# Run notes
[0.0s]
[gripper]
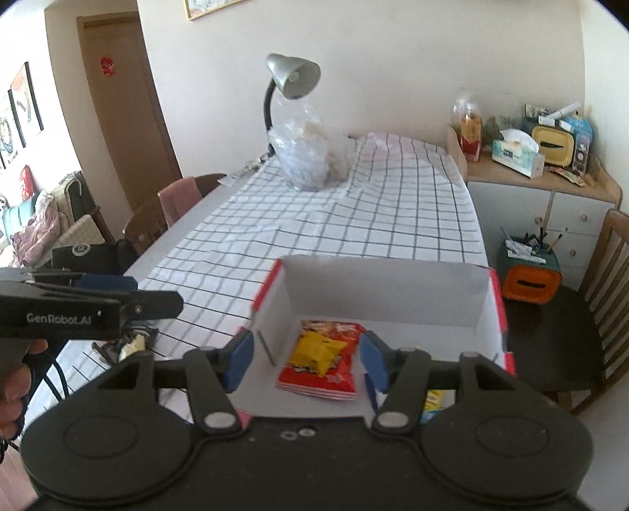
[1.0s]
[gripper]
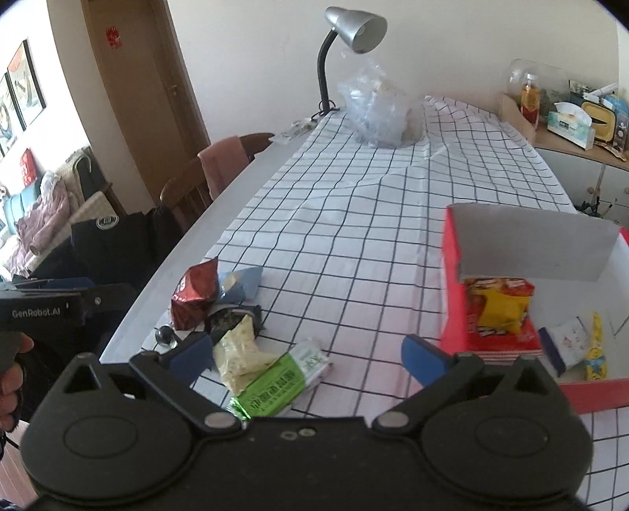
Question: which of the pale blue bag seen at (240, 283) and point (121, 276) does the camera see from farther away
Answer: Between the pale blue bag seen at (240, 283) and point (121, 276), the greater distance from the camera belongs to point (121, 276).

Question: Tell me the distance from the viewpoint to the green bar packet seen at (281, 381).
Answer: The green bar packet seen at (281, 381) sits 28.8 cm from the camera.

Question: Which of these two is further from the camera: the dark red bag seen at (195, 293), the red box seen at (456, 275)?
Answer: Between the dark red bag seen at (195, 293) and the red box seen at (456, 275), the more distant from the lens is the dark red bag.

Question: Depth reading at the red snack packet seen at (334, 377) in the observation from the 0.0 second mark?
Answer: From the lens, the red snack packet seen at (334, 377) in the observation from the 0.0 second mark is about 32.7 cm away.

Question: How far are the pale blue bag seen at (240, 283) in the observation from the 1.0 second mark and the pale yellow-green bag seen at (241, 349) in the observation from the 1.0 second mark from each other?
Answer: The segment joining the pale blue bag seen at (240, 283) in the observation from the 1.0 second mark and the pale yellow-green bag seen at (241, 349) in the observation from the 1.0 second mark has a length of 12.3 cm.

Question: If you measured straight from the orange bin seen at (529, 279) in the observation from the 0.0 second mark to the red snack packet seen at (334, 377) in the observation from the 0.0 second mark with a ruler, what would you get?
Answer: A string stretched from the orange bin seen at (529, 279) in the observation from the 0.0 second mark to the red snack packet seen at (334, 377) in the observation from the 0.0 second mark would measure 67.6 cm.

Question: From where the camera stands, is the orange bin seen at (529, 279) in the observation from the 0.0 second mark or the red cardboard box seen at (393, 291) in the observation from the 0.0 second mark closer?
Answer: When the orange bin seen at (529, 279) in the observation from the 0.0 second mark and the red cardboard box seen at (393, 291) in the observation from the 0.0 second mark are compared by distance to the camera, the closer is the red cardboard box.

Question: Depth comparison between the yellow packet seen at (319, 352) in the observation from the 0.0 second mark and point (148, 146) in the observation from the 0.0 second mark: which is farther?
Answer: Of the yellow packet seen at (319, 352) in the observation from the 0.0 second mark and point (148, 146) in the observation from the 0.0 second mark, the more distant from the viewpoint is point (148, 146) in the observation from the 0.0 second mark.

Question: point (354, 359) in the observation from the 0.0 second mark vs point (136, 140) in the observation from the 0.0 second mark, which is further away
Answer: Comparing point (354, 359) in the observation from the 0.0 second mark with point (136, 140) in the observation from the 0.0 second mark, the object at greater depth is point (136, 140) in the observation from the 0.0 second mark.

